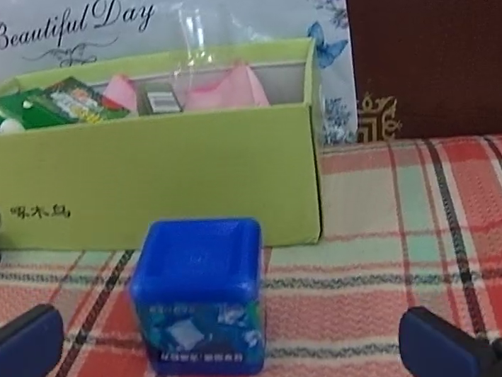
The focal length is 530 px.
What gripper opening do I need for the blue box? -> 2.1 in
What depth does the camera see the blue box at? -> 8.3 in
